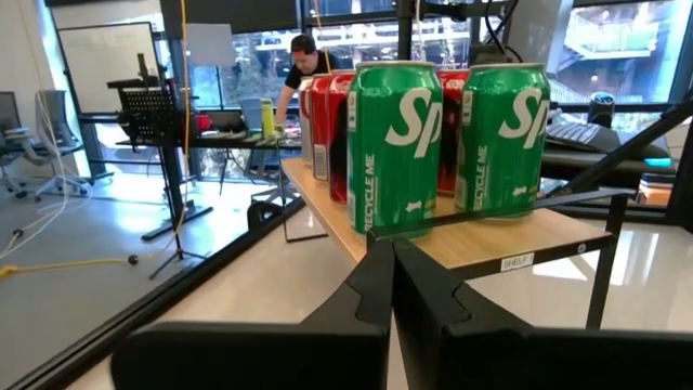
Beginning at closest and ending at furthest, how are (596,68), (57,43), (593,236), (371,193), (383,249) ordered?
(383,249) → (371,193) → (593,236) → (596,68) → (57,43)

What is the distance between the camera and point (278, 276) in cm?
49.7

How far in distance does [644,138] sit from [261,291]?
698mm

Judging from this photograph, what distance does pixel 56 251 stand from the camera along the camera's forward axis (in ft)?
8.240

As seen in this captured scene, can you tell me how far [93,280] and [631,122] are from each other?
15.208 ft

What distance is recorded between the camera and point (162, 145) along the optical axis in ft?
7.762

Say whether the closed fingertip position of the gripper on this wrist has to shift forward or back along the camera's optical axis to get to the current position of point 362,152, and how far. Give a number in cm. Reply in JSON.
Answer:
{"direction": "forward", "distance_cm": 12.1}

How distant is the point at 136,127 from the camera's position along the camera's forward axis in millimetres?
2443

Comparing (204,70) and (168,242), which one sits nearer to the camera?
(168,242)

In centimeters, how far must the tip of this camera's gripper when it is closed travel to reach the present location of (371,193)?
12.4

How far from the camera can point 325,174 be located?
40.1 centimetres

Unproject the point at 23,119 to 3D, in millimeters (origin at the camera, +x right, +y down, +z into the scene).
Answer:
(-3432, -827, 3648)

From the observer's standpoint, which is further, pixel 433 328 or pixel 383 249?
pixel 383 249

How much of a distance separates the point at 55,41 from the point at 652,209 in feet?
17.194

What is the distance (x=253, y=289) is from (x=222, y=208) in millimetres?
3073

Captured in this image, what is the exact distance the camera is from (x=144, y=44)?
143.82 inches

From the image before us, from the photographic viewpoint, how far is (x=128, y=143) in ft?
8.470

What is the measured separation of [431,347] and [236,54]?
418.3 centimetres

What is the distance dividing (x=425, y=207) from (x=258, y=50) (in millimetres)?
3941

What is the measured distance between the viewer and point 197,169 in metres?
3.799

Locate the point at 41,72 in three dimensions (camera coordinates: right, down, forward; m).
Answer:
(-3.300, -1.353, 3.717)

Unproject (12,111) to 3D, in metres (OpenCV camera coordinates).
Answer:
(-3.468, -0.898, 3.572)

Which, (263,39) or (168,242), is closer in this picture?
(168,242)

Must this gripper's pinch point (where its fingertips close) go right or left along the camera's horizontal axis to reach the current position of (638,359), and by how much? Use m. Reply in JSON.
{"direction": "right", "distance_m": 0.018}

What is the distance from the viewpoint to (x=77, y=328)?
66.97 inches

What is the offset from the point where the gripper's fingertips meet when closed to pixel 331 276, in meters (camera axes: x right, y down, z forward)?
(-0.035, 0.091, 0.385)

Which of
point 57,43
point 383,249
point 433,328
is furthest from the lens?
point 57,43
